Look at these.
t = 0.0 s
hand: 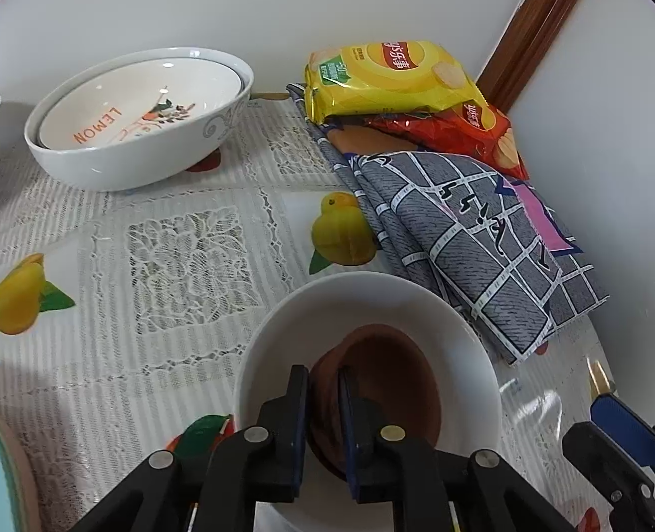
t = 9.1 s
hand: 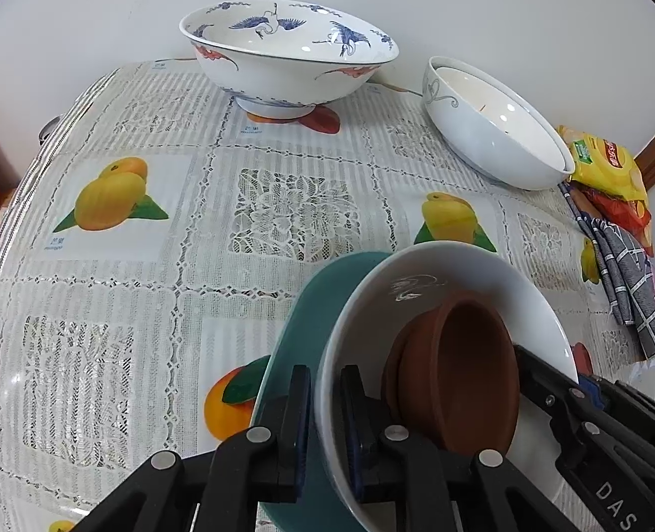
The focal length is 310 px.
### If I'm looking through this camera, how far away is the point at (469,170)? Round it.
11 inches

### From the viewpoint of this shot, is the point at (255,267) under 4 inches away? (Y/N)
N

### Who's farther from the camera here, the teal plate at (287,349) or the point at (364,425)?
The teal plate at (287,349)

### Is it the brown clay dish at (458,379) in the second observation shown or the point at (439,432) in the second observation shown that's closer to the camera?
The point at (439,432) in the second observation shown

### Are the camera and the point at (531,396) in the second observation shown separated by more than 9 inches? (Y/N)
N

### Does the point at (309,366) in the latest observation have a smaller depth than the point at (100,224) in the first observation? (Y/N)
Y

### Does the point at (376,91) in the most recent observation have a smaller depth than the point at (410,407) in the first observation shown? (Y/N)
N

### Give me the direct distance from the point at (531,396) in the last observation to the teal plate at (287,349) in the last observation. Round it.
4 inches

